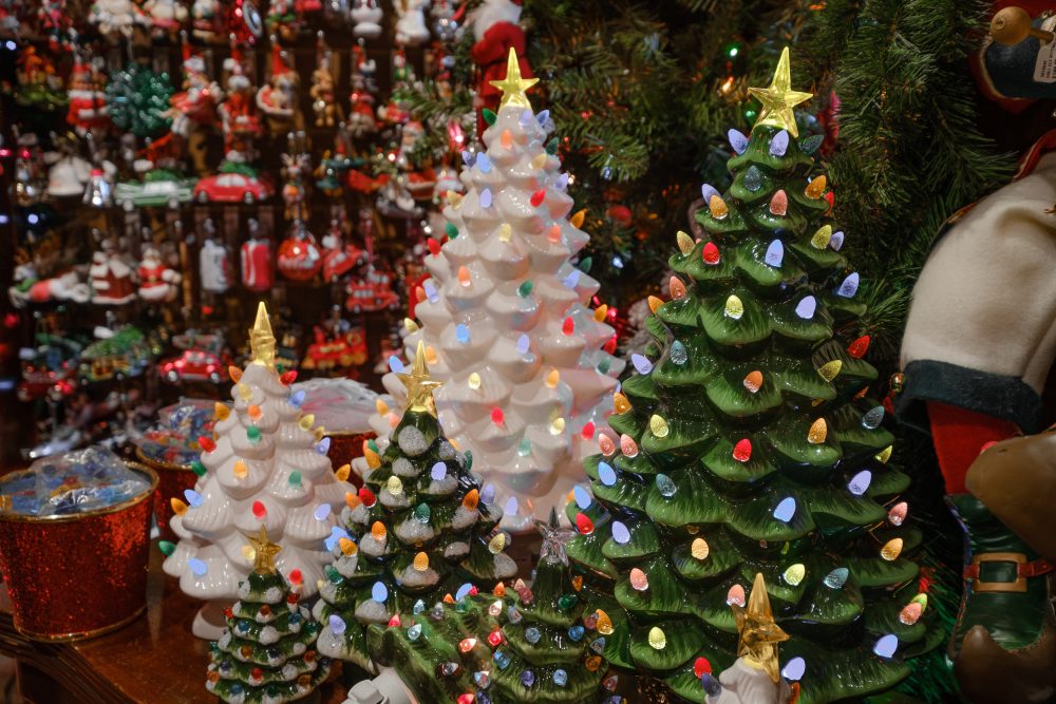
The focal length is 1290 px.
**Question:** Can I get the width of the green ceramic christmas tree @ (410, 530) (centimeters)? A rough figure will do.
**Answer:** 12

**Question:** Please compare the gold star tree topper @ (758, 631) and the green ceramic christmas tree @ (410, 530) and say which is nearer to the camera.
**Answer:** gold star tree topper

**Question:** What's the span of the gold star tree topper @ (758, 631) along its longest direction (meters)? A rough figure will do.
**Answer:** 0.06

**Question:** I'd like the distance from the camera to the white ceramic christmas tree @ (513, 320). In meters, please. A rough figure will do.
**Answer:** 1.01

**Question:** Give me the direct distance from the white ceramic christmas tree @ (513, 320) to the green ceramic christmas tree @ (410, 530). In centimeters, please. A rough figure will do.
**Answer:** 22

